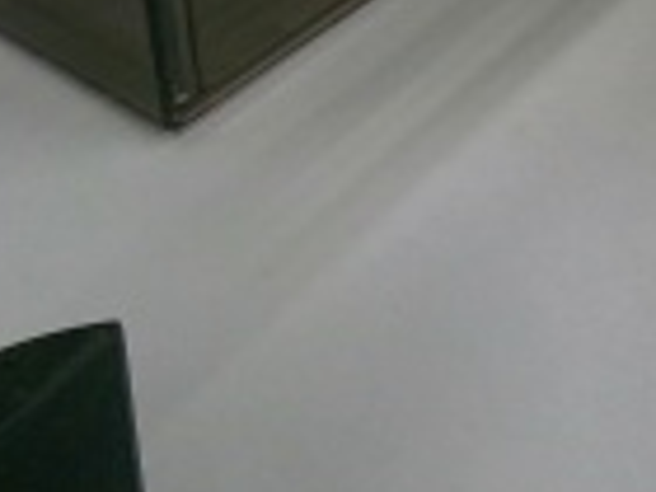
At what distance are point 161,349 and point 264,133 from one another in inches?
2.02

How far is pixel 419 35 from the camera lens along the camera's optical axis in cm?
21.9

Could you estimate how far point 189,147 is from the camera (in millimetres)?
196

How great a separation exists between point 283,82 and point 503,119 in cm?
4.4

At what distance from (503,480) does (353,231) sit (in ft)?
0.178

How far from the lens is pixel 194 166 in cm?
19.3

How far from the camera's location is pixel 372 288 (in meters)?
0.174

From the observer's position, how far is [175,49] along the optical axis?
185 mm

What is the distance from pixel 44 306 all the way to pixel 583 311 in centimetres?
8.7

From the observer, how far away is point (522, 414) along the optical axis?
15.7 centimetres

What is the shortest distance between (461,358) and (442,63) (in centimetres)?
7.4

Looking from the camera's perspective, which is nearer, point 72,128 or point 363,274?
point 363,274

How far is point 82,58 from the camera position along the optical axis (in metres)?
0.200

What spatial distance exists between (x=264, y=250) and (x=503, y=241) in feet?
0.136

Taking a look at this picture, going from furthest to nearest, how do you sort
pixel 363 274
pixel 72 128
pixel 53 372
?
pixel 72 128 > pixel 363 274 > pixel 53 372

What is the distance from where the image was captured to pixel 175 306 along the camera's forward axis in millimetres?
172

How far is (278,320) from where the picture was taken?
6.67 inches

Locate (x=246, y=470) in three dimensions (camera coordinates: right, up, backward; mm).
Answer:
(-11, -33, -152)

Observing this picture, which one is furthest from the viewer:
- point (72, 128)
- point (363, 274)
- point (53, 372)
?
point (72, 128)

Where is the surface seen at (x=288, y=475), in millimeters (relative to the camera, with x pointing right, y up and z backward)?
(-5, -33, -151)

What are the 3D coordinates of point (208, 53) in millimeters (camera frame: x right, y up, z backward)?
(-20, 34, -192)
